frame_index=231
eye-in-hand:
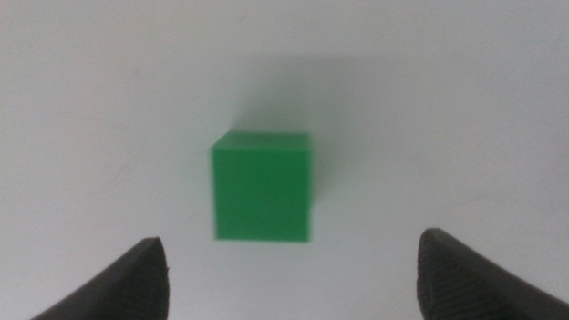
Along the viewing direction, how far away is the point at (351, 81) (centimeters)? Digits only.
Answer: 23.9
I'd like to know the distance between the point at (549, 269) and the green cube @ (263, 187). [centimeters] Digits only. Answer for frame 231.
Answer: 18.7
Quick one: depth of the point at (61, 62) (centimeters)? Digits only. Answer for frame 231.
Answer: 24.4
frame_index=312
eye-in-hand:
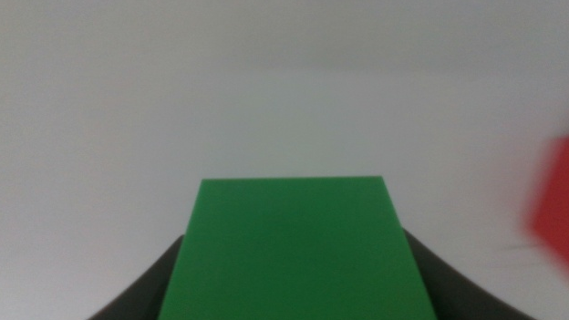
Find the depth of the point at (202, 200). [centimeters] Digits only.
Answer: 11.4
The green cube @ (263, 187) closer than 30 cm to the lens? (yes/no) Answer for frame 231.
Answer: yes
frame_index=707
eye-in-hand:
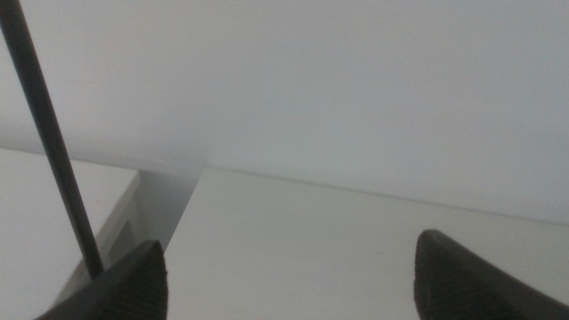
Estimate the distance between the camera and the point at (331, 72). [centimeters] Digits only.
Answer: 56.8
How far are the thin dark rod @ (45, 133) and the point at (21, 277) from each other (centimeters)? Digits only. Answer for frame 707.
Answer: 24.5
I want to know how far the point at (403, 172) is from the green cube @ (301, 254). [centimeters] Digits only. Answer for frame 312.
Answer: 11.9
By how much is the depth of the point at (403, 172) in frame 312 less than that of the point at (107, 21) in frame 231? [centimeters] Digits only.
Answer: 3.9
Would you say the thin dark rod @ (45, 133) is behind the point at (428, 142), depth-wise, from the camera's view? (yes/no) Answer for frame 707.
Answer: no
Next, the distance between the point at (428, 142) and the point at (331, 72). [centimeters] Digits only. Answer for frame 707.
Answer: 17.9
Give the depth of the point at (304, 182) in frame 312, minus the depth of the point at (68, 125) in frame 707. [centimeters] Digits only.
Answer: -56.8
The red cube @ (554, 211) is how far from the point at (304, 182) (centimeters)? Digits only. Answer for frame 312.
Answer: 14.0
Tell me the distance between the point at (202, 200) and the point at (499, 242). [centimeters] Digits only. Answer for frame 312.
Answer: 16.8
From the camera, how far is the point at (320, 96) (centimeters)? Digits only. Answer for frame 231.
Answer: 24.2
